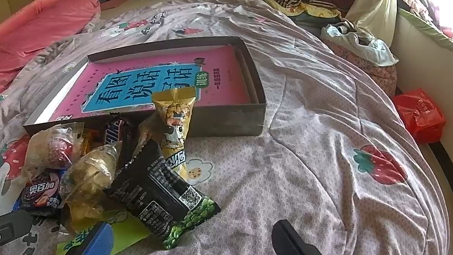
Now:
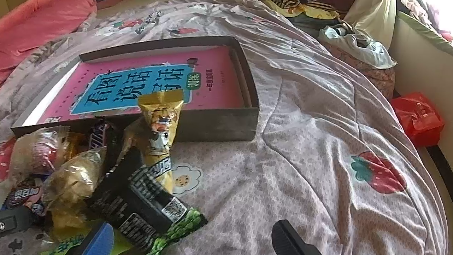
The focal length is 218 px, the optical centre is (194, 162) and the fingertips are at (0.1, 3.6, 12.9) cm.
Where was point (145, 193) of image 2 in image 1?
[164, 182]
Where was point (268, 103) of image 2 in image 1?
[274, 100]
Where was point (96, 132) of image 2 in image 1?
[112, 127]
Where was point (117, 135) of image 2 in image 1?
[131, 130]
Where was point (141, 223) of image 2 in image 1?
[160, 211]
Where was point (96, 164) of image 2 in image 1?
[113, 158]
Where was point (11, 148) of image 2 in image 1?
[25, 144]
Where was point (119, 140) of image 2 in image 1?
[134, 135]
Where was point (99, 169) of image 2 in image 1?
[116, 162]
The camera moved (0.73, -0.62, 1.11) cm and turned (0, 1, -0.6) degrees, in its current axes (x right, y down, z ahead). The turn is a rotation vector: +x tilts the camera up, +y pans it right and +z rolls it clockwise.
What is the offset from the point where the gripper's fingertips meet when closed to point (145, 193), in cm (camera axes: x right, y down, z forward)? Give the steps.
Match in image 1: (164, 182)
Lens distortion: small
With the camera's turn undone = (164, 182) rotated by (0, -1, 0.6) degrees = (160, 182)
Parallax in x = 160 − 145 = 15 px
Pixels from centre = 160 − 194 = -34 px
Depth = (focal length × move right − pixels from centre × move ahead) ÷ parallax = (218 × 0.73 − (-34) × 1.11) ÷ 15 = (159.14 − (-37.74)) ÷ 15 = 196.88 ÷ 15 = 13.1 cm
Right of the camera = (x − centre x) × depth ÷ focal length = (145 − 194) × 13.1 ÷ 218 = -2.9 cm
Down from the camera = (y − centre y) × depth ÷ focal length = (193 − 162) × 13.1 ÷ 218 = 1.9 cm
Offset = (right, down, depth) − fingertips = (-2.9, 1.9, 13.1) − (0.1, 3.6, 12.9) = (-3.0, -1.7, 0.2) cm
Between the fingers? maybe
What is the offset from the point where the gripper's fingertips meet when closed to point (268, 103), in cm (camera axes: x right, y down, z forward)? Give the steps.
Match in image 1: (274, 100)
Lens distortion: small
With the camera's turn undone = (274, 100) rotated by (0, -1, 0.6) degrees = (270, 101)
Parallax in x = 270 − 268 = 2 px, too small to triangulate
Depth by eye ≈ 25.2 cm
Right of the camera ≈ 9.3 cm
Down from the camera ≈ -7.3 cm
Offset = (right, down, depth) − fingertips = (9.3, -7.3, 25.2) − (0.1, 3.6, 12.9) = (9.2, -10.9, 12.3) cm
Between the fingers? no
